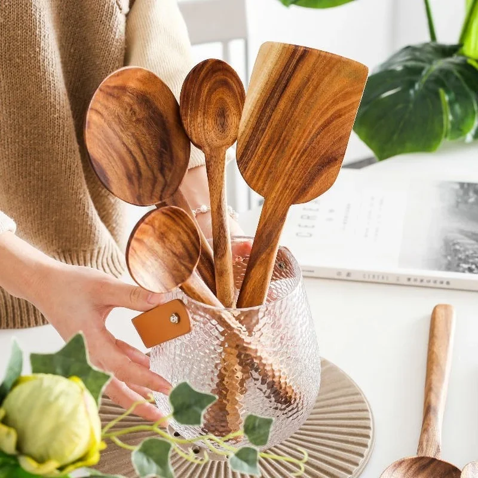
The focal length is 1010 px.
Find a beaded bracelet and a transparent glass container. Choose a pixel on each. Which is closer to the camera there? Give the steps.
Beaded bracelet: at (208, 209), depth ≈ 108.4 cm
Transparent glass container: at (247, 355), depth ≈ 79.4 cm
Compare the depths: 79.4 < 108.4
Closer: transparent glass container
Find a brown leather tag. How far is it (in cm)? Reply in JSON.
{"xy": [163, 323], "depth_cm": 77.3}
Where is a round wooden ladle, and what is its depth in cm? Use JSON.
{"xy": [215, 138], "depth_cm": 81.8}
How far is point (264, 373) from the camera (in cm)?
80.1
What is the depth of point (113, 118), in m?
0.762
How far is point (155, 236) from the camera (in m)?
0.706
